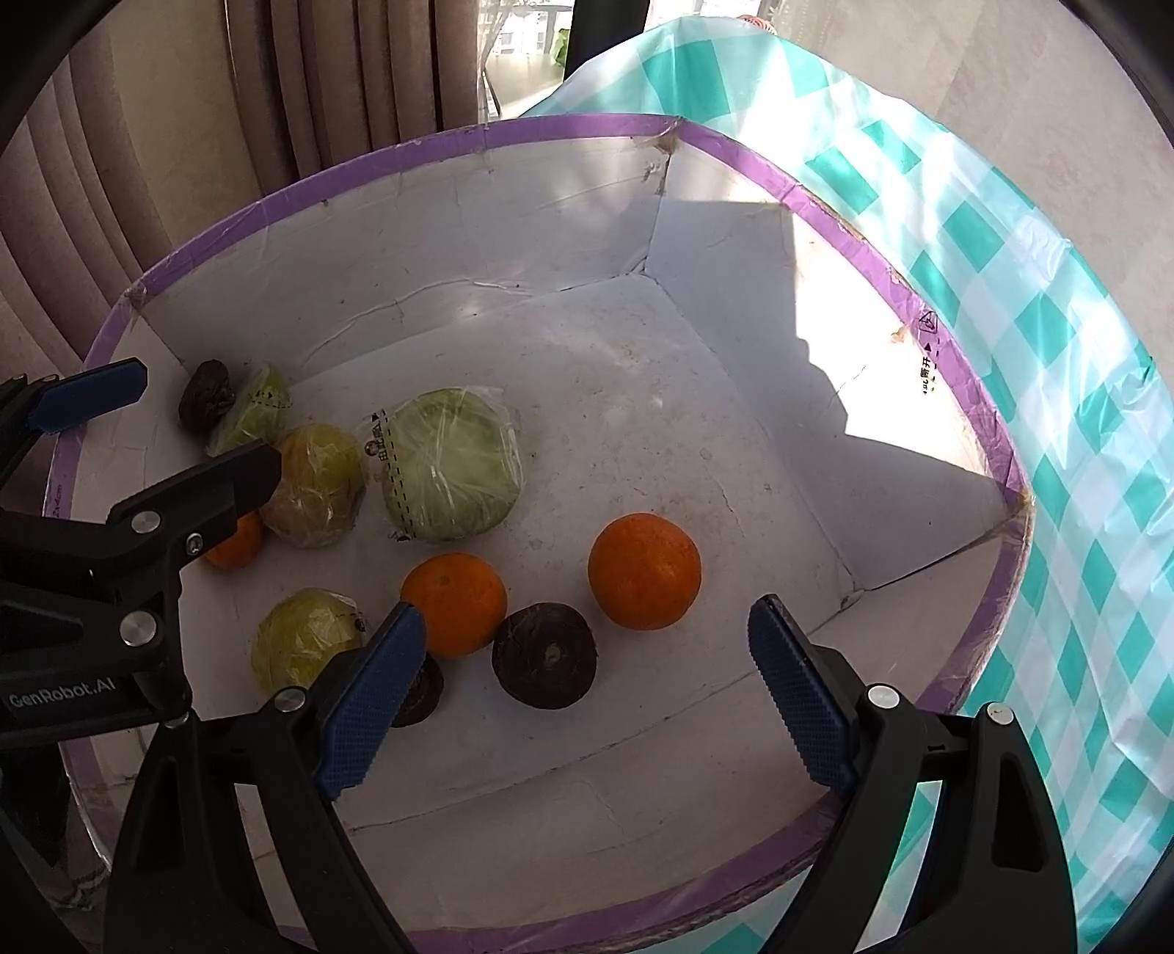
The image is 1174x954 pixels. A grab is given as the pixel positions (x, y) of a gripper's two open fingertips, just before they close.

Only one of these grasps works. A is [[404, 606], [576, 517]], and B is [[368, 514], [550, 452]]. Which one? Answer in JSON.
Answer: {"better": "B", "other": "misses"}

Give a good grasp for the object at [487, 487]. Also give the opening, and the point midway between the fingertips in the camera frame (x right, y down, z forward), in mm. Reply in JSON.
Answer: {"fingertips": [[372, 512], [541, 443]], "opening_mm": 83, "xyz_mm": [-60, -4, 195]}

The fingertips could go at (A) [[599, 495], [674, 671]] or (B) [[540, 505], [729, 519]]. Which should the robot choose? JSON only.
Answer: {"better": "A", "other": "slips"}

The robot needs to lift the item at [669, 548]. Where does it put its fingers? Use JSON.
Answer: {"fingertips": [[575, 531], [699, 627]]}

